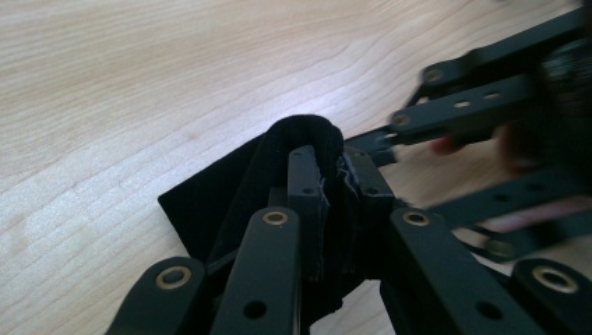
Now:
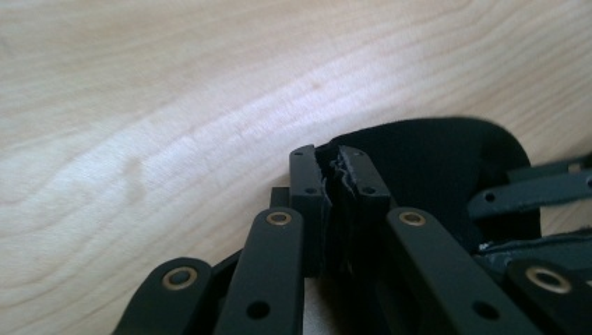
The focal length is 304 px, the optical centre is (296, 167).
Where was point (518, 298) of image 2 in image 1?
on the gripper
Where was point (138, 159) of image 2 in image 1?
[23, 215]
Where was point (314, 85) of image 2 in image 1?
[191, 136]
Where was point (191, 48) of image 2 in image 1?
[76, 114]
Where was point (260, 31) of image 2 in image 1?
[141, 93]
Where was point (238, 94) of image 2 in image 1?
[118, 150]
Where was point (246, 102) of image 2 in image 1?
[126, 157]
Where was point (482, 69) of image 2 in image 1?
[356, 107]
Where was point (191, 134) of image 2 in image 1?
[74, 189]
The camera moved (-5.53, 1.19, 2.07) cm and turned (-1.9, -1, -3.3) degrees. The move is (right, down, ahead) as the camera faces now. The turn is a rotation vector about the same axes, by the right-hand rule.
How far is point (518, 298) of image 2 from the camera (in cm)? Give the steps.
Match in image 1: it moves with the camera, so can't triangulate
Estimated depth ≈ 5.4 cm
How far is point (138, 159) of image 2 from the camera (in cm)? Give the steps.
Match in image 1: (23, 215)
Lens distortion: small
Corrected for the turn = (23, 215) rotated by (1.9, 1, 3.3) degrees = (31, 189)
Shift in x = 31 − 138 = -107 px
Pixels from centre = 31 − 296 = -265 px
Depth = (focal length × move right − pixels from centre × move ahead) ÷ shift = (304 × (-5.53) − (-265) × 2.07) ÷ (-107) = (-1681.12 − (-548.55)) ÷ (-107) = -1132.57 ÷ (-107) = 10.6 cm
